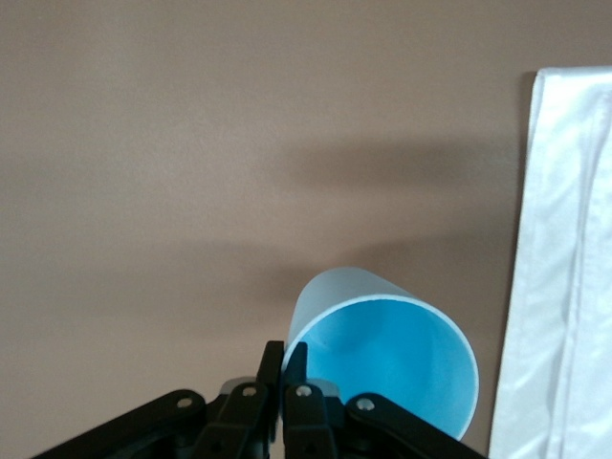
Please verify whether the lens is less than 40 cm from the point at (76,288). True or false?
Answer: True.
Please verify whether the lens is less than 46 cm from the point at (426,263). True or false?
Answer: True.
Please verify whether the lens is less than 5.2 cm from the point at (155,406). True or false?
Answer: False.
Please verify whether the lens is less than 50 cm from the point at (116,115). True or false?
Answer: True.
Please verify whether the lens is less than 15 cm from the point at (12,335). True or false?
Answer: False.
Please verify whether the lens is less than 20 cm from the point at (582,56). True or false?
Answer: False.
